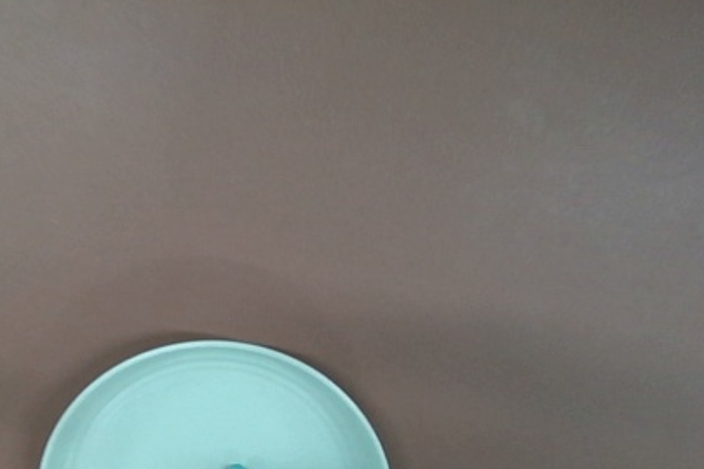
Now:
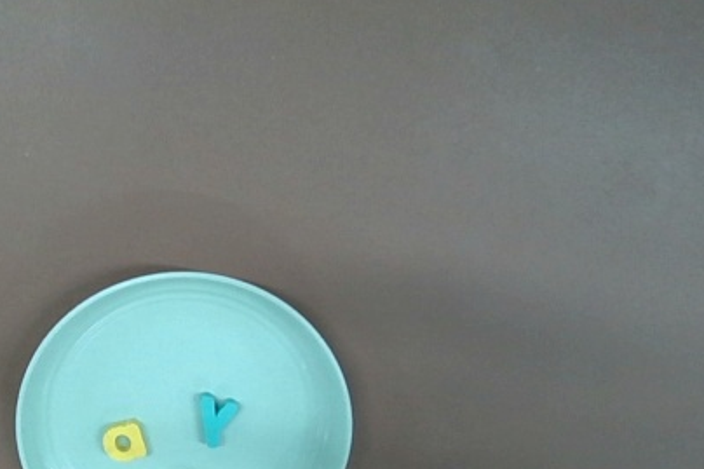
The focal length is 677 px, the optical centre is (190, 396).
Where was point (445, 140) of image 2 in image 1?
[490, 202]
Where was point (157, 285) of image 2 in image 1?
[186, 353]
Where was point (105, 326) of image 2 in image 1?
[131, 395]
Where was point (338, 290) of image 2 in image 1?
[378, 358]
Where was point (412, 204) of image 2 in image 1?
[456, 269]
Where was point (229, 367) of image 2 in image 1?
[261, 438]
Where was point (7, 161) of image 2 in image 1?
[35, 227]
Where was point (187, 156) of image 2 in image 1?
[218, 220]
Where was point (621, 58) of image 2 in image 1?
[681, 116]
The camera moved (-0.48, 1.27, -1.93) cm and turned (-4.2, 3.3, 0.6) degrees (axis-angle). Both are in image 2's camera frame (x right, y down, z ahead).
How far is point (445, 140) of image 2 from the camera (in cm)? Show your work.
Match in image 1: (490, 202)
Lens distortion: small
Without the rotation = (490, 202) rotated by (4.2, -3.3, -0.6) degrees = (449, 149)
Parallax in y = 149 - 140 = 9 px, too small to triangulate
Estimated depth ≈ 36.1 cm
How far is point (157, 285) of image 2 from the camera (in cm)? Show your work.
Match in image 1: (186, 353)
Lens distortion: small
Without the rotation = (186, 353) rotated by (4.2, -3.3, -0.6) degrees = (146, 303)
Parallax in y = 303 - 285 = 18 px
Pixels from centre = 303 - 396 = -93 px
Depth = (focal length * move down - pixels from centre * move ahead) / parallax = (677 * 1.27 - (-93) * (-1.93)) / 18 = (859.79 - 179.49) / 18 = 680.3 / 18 = 37.8 cm
